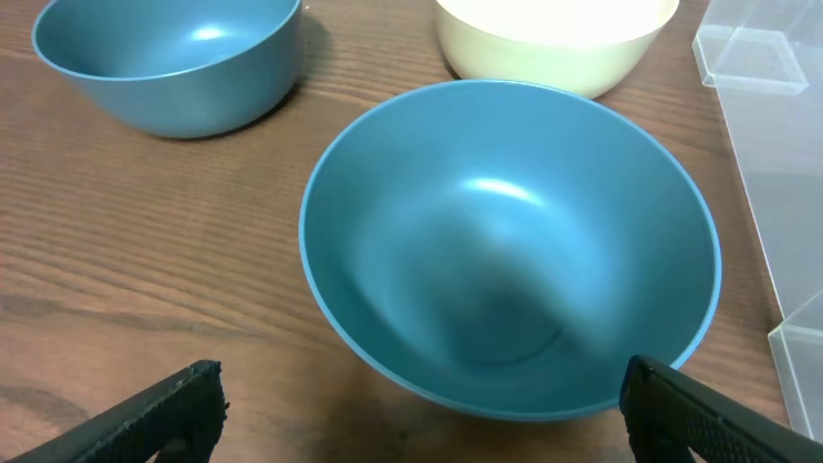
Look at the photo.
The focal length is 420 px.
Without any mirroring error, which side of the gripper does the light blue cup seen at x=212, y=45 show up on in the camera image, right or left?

left

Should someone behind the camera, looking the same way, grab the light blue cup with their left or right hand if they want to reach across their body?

right

